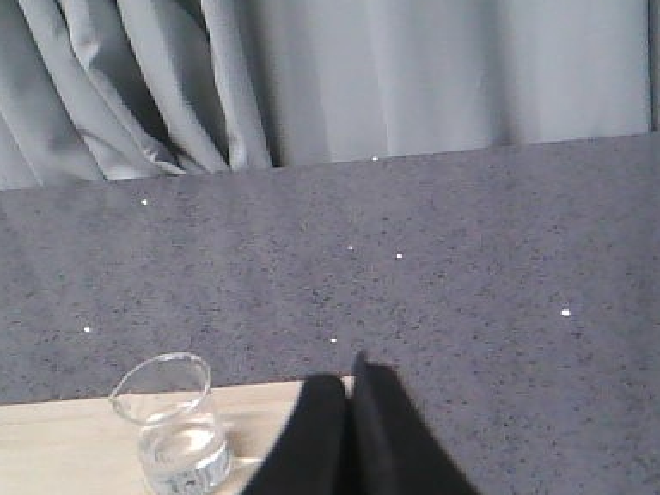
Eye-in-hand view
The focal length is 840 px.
* **extra camera distance the spot at (389, 141) compared to the spot at (585, 250):** 171 mm.
* **more distant: the spot at (653, 470) or the spot at (406, 238):** The spot at (406, 238).
* **lens-to-spot at (169, 169) distance:** 803 mm.
* **lens-to-spot at (226, 284) distance:** 640 mm.
